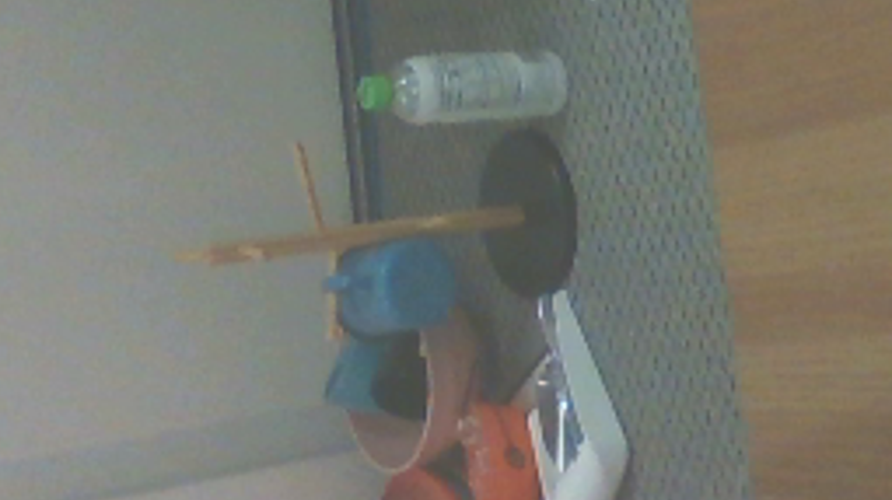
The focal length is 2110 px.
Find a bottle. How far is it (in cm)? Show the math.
Position in the image: (435, 85)
Opposite edges: (358, 92), (564, 83)
Size in the image = √((564 − 358)² + (92 − 83)²) = 206 px
Physical size ≈ 15.7 cm
Distance from the camera = focal length × physical size ÷ size in the image = 2110 × 15.7 ÷ 206 = 160.8 cm
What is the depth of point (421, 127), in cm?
168.7
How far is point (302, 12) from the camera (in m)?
1.762
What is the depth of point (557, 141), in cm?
153.8
